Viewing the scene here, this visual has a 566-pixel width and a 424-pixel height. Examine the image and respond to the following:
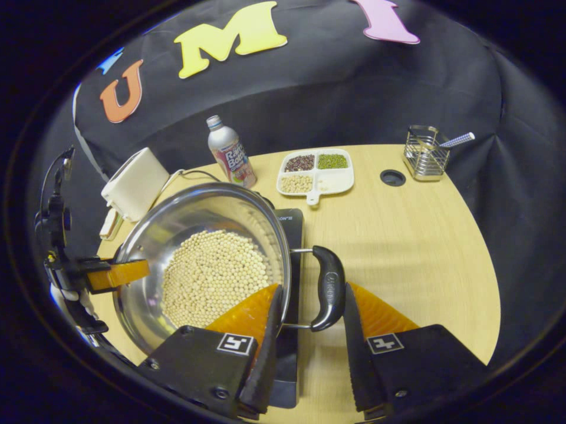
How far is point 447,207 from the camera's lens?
0.250m

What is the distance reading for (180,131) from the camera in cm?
57.4

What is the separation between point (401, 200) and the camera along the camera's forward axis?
0.957 feet

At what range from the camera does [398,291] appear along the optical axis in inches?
7.81

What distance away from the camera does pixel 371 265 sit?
9.32 inches

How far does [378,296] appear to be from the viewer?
203 mm

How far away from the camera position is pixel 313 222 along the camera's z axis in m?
0.315

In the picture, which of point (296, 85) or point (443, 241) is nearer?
point (443, 241)

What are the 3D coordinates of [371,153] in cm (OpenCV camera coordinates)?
(20.5, -16.0, 39.6)

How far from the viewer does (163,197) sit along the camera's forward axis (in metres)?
0.542

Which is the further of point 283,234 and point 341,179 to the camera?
point 341,179

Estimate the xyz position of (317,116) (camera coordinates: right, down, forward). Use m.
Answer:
(0.093, -0.324, 0.499)

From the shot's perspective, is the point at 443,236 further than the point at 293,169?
No

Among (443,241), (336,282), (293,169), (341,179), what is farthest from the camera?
(293,169)

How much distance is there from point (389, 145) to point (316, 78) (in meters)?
0.295

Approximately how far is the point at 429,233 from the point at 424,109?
46.1cm

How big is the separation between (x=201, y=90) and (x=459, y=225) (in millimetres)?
768

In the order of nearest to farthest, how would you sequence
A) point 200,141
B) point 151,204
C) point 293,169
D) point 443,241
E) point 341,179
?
point 443,241, point 341,179, point 293,169, point 151,204, point 200,141

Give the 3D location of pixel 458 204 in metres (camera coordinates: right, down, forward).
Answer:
(0.327, -0.020, 0.244)

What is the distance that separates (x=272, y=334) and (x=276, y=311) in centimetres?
2.6

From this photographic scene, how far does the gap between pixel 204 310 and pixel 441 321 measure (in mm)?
308

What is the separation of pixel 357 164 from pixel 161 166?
2.109 feet

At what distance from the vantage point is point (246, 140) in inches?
23.76
